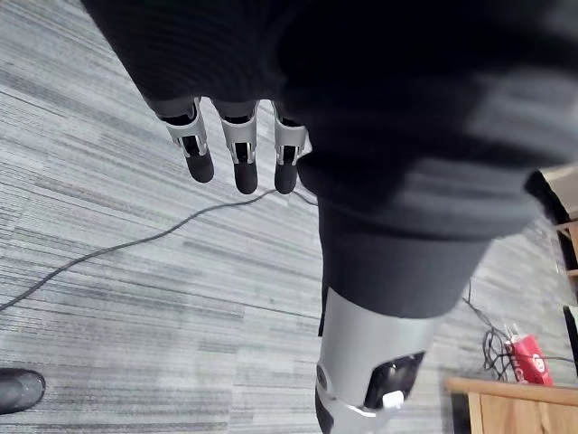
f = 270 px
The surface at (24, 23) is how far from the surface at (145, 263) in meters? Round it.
0.60
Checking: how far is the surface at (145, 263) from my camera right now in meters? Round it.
0.60
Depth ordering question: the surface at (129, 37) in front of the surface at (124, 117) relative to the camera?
Yep
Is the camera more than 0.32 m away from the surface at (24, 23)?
Yep
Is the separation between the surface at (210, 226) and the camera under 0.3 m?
Nope
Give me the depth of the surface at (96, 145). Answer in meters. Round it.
0.60
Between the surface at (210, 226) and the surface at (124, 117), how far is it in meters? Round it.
0.33
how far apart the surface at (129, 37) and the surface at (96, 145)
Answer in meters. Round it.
0.68
